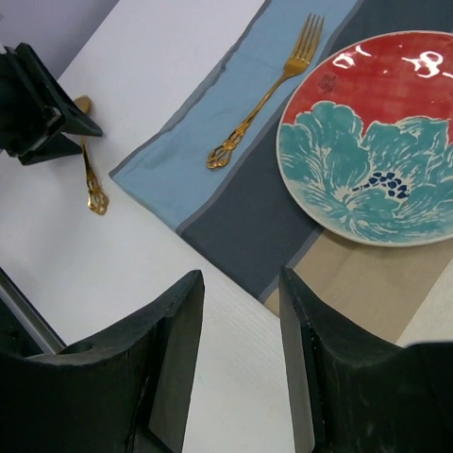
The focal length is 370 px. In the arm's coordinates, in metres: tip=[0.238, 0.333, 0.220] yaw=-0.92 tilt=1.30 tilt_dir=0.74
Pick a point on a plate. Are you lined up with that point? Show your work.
Plate: at (408, 136)
Spot straight below the gripper: (322, 336)
Gap right in the image ≈ 0.095 m
Gap up in the image ≈ 0.169 m
Image right, in the arm's axes = (cos(yaw), sin(yaw)) = (cos(-0.92), sin(-0.92)) = (0.606, -0.796)
Image up, in the arm's axes = (-sin(yaw), cos(yaw)) = (0.796, 0.606)
Move = gap right * image right + gap up * image up = 0.095 * (0.606, -0.796) + 0.169 * (0.796, 0.606) = (0.192, 0.027) m
Target = tip + move = (0.238, 0.333) + (0.192, 0.027) = (0.430, 0.360) m
Length of the move = sqrt(0.192^2 + 0.027^2) = 0.194 m
Lined up (within 0.02 m)? 0.194 >= 0.02, so no
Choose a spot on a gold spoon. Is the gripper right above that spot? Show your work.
Gold spoon: at (97, 198)
Spot straight below the gripper: (322, 336)
Gap right in the image ≈ -0.256 m
Gap up in the image ≈ 0.175 m
Image right, in the arm's axes = (cos(yaw), sin(yaw)) = (cos(-0.92), sin(-0.92)) = (0.606, -0.796)
Image up, in the arm's axes = (-sin(yaw), cos(yaw)) = (0.796, 0.606)
Move = gap right * image right + gap up * image up = -0.256 * (0.606, -0.796) + 0.175 * (0.796, 0.606) = (-0.016, 0.310) m
Target = tip + move = (0.238, 0.333) + (-0.016, 0.310) = (0.222, 0.643) m
Length of the move = sqrt((-0.016)^2 + 0.310^2) = 0.310 m
Lined up (within 0.02 m)? 0.310 >= 0.02, so no
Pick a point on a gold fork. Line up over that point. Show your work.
Gold fork: at (307, 42)
Spot straight below the gripper: (322, 336)
Gap right in the image ≈ 0.015 m (as if seen from straight overhead; perspective puts the point's pixel left of the landing spot)
Gap up in the image ≈ 0.310 m
Image right, in the arm's axes = (cos(yaw), sin(yaw)) = (cos(-0.92), sin(-0.92)) = (0.606, -0.796)
Image up, in the arm's axes = (-sin(yaw), cos(yaw)) = (0.796, 0.606)
Move = gap right * image right + gap up * image up = 0.015 * (0.606, -0.796) + 0.310 * (0.796, 0.606) = (0.256, 0.176) m
Target = tip + move = (0.238, 0.333) + (0.256, 0.176) = (0.494, 0.509) m
Length of the move = sqrt(0.256^2 + 0.176^2) = 0.311 m
Lined up before the move (within 0.02 m)? 0.311 >= 0.02, so no
